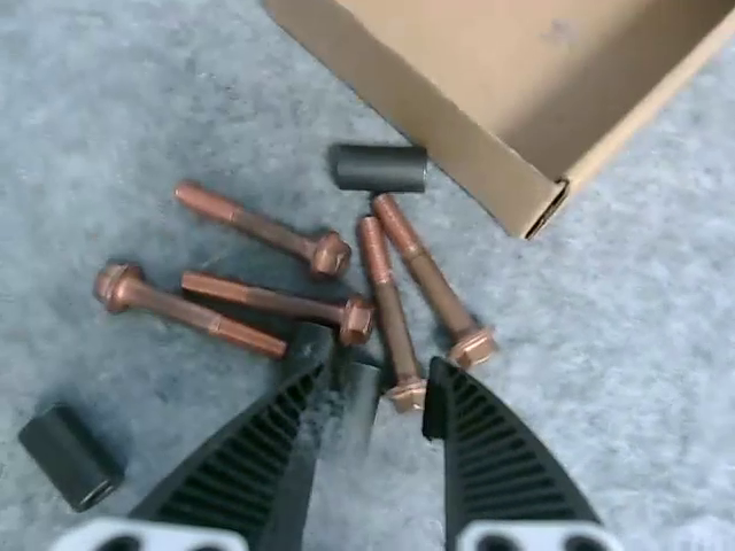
distance camera to the cardboard box at (436, 126) (mm): 182
camera range to point (5, 67) (mm): 223
depth at point (656, 433) (mm): 186
the cardboard box at (436, 126) → point (656, 433) length (mm): 134
distance from point (5, 67) to point (550, 107) (mm): 234
Euclidean distance point (493, 282) to point (651, 381) (mm): 67
distance from camera to point (614, 92) (mm): 214
estimated 3D distance, point (233, 17) to point (614, 92) (mm): 166
